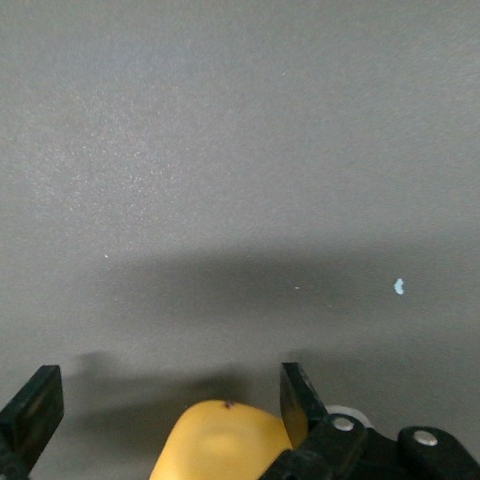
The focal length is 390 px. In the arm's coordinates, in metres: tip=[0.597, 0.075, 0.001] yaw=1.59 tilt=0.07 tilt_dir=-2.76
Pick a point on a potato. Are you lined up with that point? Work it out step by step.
Potato: at (223, 440)
Where the gripper would land: (174, 383)
Offset right in the image ≈ 0.020 m
Offset up in the image ≈ -0.004 m
Image right, in the arm's axes = (cos(yaw), sin(yaw)) = (cos(1.59), sin(1.59)) = (-0.019, 1.000)
Image up, in the arm's axes = (-sin(yaw), cos(yaw)) = (-1.000, -0.019)
Move = offset right × image right + offset up × image up = 0.020 × (-0.019, 1.000) + (-0.004) × (-1.000, -0.019) = (0.004, 0.020) m
Goal = tip + move = (0.597, 0.075) + (0.004, 0.020) = (0.601, 0.095) m
Distance to move = √(0.004² + 0.020²) = 0.02040 m
Lined up (within 0.02 m)? 0.02040 ≥ 0.02, so no
